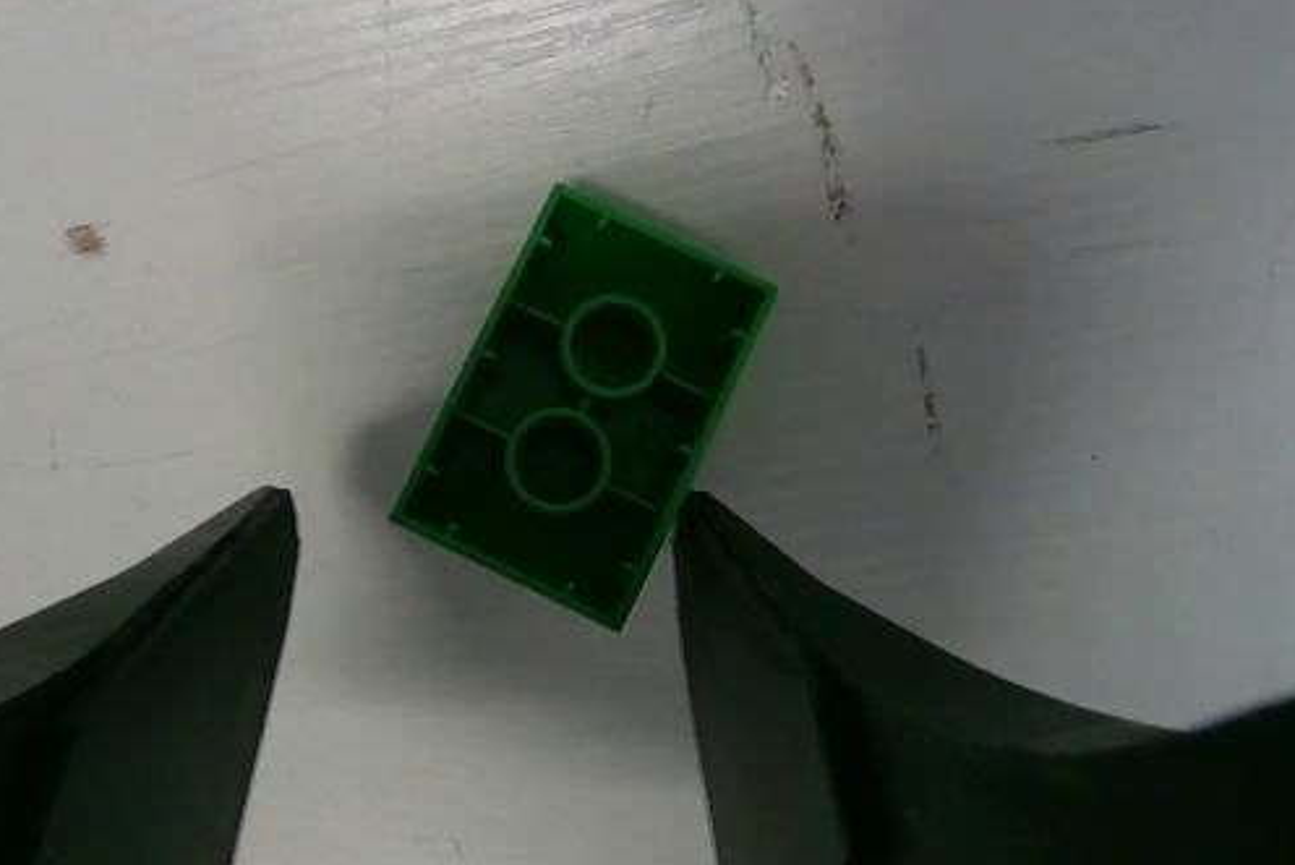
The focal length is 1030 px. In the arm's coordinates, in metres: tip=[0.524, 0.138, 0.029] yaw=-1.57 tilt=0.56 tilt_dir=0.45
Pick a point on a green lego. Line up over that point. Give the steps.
Green lego: pixel (554, 471)
Going straight down, the gripper lands at: (507, 480)
Error right in the image ≈ 0.013 m
Error up in the image ≈ 0.015 m
Image right, in the arm's axes = (cos(yaw), sin(yaw)) = (cos(-1.57), sin(-1.57)) = (0.001, -1.000)
Image up, in the arm's axes = (-sin(yaw), cos(yaw)) = (1.000, 0.001)
Move = error right × image right + error up × image up = 0.013 × (0.001, -1.000) + 0.015 × (1.000, 0.001) = (0.015, -0.013) m
New position = tip + move = (0.524, 0.138) + (0.015, -0.013) = (0.539, 0.125) m
Distance to move = √(0.015² + (-0.013)²) = 0.01985 m
Lined up to begin with (within 0.02 m)? 0.01985 < 0.02, so yes
